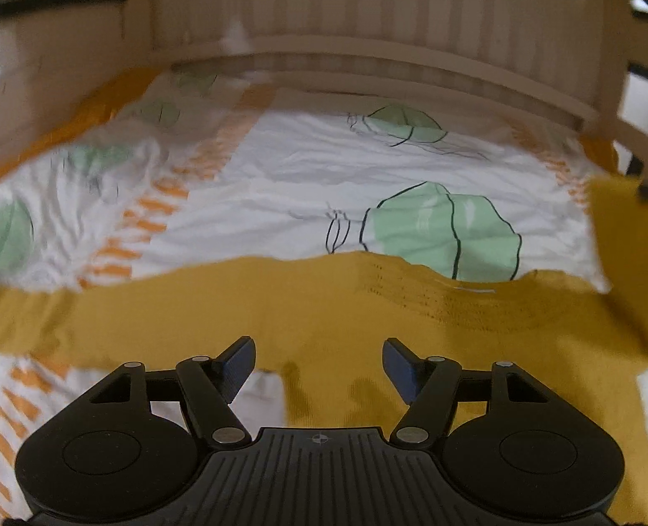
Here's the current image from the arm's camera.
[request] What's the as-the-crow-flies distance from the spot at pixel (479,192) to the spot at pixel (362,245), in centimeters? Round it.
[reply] 26 cm
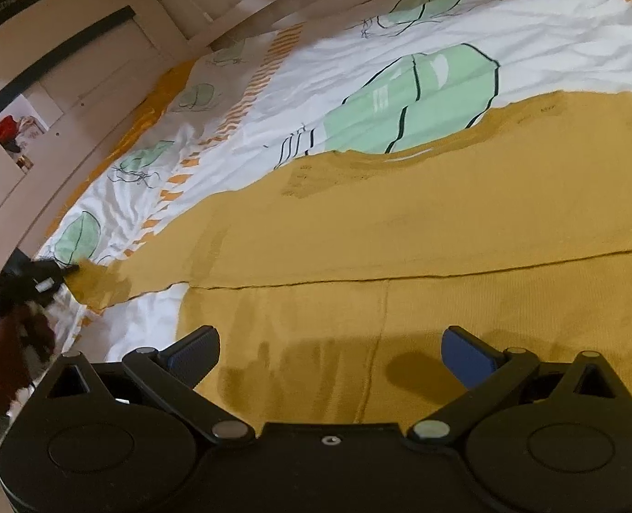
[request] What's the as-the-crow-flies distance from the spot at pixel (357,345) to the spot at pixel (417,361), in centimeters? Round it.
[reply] 4 cm
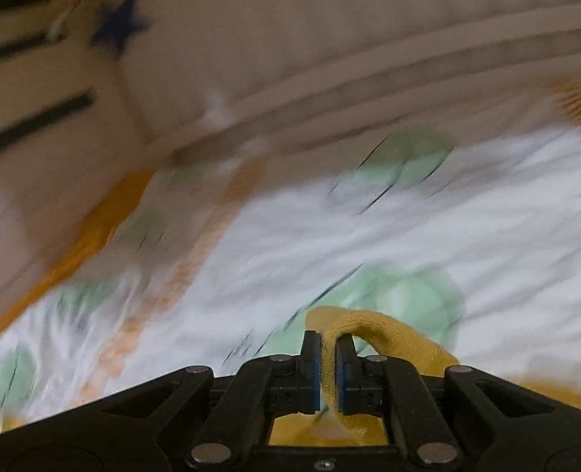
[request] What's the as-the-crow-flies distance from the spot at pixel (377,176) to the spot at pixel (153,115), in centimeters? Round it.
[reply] 93 cm
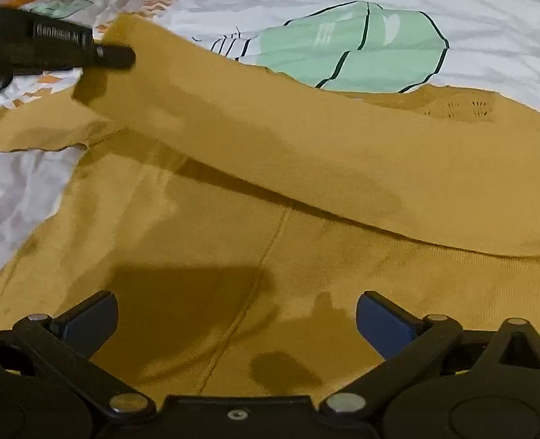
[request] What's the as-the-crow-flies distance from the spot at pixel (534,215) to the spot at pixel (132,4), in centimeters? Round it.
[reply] 76 cm
